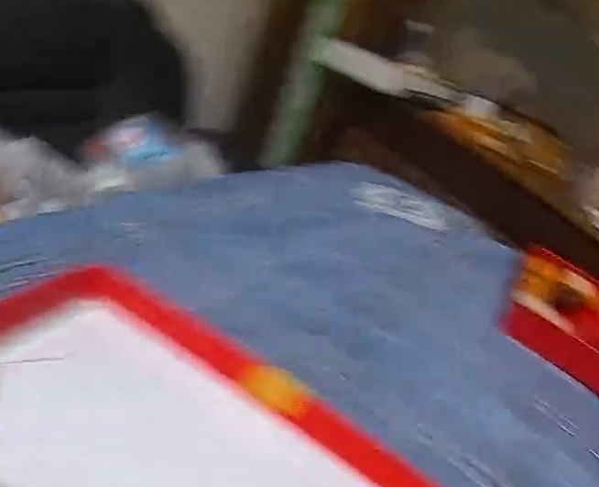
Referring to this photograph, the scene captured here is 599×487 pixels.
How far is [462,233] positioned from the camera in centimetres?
69.9

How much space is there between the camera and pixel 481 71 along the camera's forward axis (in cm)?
119.5

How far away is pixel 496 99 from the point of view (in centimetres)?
118.6

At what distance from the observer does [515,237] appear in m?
0.949

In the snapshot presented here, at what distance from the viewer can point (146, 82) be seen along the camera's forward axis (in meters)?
1.250

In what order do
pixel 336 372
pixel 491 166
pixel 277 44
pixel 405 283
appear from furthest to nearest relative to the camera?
pixel 277 44 → pixel 491 166 → pixel 405 283 → pixel 336 372

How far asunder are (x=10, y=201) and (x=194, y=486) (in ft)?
2.379

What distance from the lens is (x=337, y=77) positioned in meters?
1.280

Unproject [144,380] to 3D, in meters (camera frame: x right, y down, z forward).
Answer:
(-0.079, 0.069, 0.273)

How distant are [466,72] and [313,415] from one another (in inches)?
44.98

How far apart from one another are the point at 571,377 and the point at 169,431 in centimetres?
43.0

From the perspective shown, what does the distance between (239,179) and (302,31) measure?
3.329ft

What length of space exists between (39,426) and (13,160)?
730 millimetres

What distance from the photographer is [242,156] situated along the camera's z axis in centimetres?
144.0

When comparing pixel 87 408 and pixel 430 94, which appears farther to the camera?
pixel 430 94

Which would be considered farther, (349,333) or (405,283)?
(405,283)

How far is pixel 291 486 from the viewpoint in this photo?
0.822ft

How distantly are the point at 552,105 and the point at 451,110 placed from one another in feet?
0.788

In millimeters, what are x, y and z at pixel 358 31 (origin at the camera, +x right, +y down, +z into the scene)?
(155, -487, 1232)

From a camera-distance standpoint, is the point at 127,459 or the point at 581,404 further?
the point at 581,404

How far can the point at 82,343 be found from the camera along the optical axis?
0.277 metres

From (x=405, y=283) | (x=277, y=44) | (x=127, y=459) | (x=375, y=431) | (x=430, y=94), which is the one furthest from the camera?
(x=277, y=44)

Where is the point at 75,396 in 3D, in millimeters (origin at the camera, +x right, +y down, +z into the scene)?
(-105, 71, 243)
